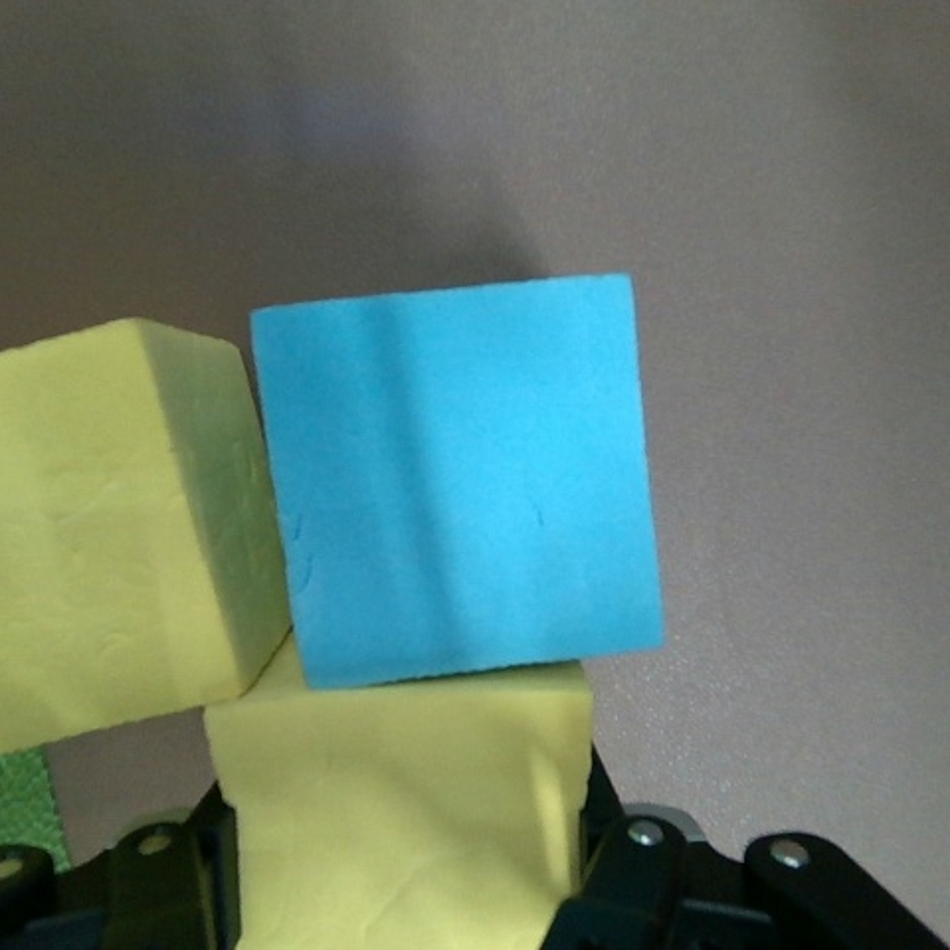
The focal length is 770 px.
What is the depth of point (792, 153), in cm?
17.8
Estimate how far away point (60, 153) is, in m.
0.17
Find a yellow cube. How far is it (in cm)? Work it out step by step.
Pixel: (396, 800)
Opposite edges: (224, 794), (584, 794)
Apparent size = 584 - 224 = 360 px
True size ≈ 5.9 cm
Depth = focal length · true size / apparent size = 770 · 5.9 / 360 = 12.6 cm
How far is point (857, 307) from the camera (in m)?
0.18
